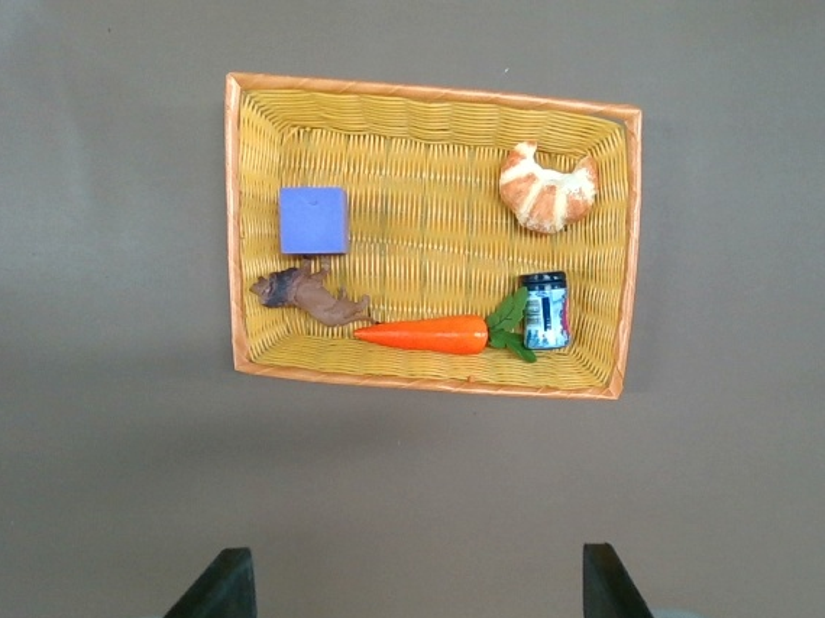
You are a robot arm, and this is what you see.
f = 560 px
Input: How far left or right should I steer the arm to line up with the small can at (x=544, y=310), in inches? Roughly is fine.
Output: 4 in to the right
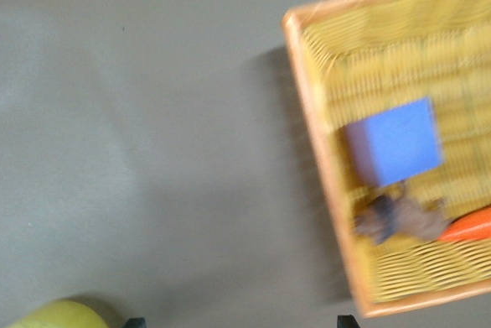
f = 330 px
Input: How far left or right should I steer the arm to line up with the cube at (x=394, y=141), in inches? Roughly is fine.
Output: 5 in to the right
